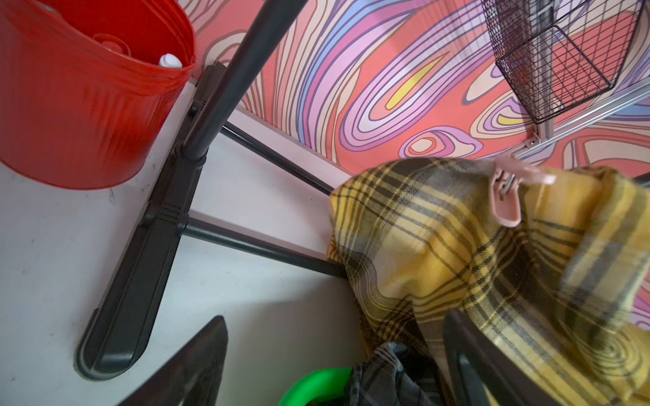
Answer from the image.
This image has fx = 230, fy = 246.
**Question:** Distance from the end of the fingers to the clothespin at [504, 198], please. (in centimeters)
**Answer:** 17.5 centimetres.

